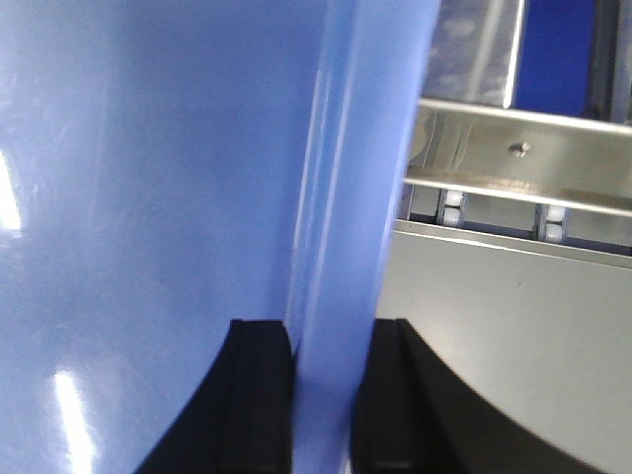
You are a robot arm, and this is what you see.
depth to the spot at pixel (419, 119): 182 millimetres.
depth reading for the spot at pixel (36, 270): 173 millimetres.
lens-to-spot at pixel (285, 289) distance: 172 millimetres.
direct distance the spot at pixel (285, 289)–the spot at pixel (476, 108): 102 millimetres.
